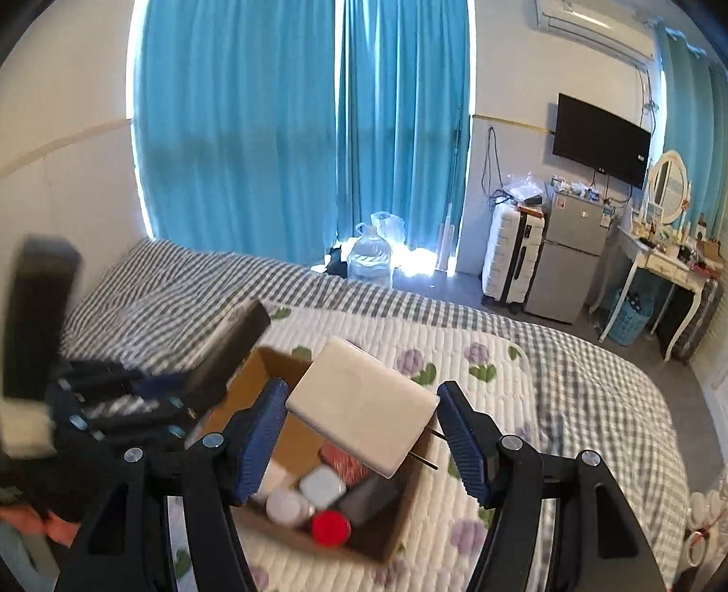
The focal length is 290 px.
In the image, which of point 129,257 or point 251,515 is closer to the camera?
point 251,515

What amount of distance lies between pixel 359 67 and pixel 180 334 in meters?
2.066

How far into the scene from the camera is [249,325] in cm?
21.7

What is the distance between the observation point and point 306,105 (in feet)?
4.646

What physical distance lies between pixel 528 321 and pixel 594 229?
703 mm

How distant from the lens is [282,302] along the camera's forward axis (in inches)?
20.94

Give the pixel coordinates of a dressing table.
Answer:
(665,260)

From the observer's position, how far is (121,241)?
2.193 ft

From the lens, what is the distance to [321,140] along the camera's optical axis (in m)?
1.660

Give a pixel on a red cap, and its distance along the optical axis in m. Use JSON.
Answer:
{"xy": [331, 528], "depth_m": 0.201}

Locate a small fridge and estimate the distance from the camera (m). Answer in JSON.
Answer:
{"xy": [571, 255], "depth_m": 1.318}

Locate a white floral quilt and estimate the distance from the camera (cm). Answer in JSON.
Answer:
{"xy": [529, 383], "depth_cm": 36.9}

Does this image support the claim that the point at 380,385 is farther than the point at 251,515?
No

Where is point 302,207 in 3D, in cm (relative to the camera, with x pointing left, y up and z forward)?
(36.9, 53.5, 166.4)

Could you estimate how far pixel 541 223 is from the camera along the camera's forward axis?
4.258 feet

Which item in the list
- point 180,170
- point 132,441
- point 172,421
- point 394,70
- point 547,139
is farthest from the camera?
point 394,70

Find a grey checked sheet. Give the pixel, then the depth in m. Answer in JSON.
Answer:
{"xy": [175, 283], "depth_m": 0.573}

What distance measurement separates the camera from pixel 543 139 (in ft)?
4.439

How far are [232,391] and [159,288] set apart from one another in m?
0.462

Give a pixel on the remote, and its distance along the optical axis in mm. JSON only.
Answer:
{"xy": [369, 500], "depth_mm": 250}

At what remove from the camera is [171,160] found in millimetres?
820

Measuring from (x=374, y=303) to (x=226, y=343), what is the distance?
0.346 m

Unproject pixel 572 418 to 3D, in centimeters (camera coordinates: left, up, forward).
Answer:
(-29.6, -17.0, 30.6)
